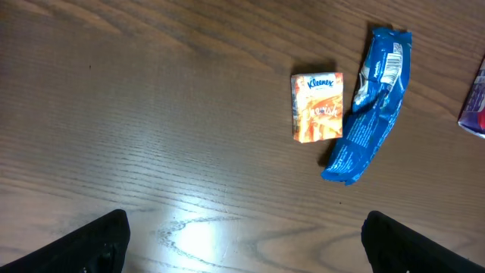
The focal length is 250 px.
(1) How long is the blue wrapper physically in cm? Number only.
Solution: 19.0
(2) Ignore everything else; how wide is the blue wrapper in cm? Number only.
Solution: 5.2
(3) Does the orange tissue pack have a width larger than 9 centimeters? Yes or no?
Solution: no
(4) Depth estimate for the blue wrapper, please. Give it in cm. Number only.
Solution: 28.7
